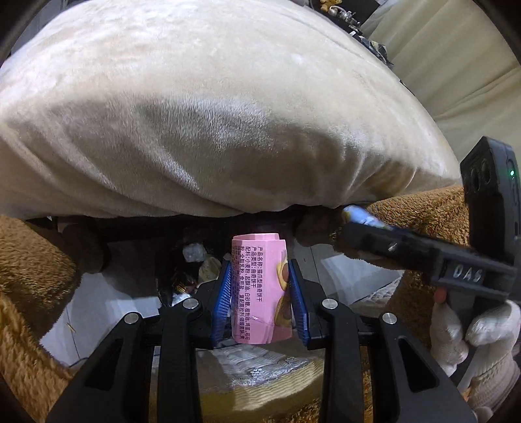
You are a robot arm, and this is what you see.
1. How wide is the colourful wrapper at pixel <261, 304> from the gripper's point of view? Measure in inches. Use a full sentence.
Width-wise, the colourful wrapper at pixel <261, 304> comes in at 1.2 inches.
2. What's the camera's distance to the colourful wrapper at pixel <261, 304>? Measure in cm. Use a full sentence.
The camera is separated from the colourful wrapper at pixel <261, 304> by 9.4 centimeters.
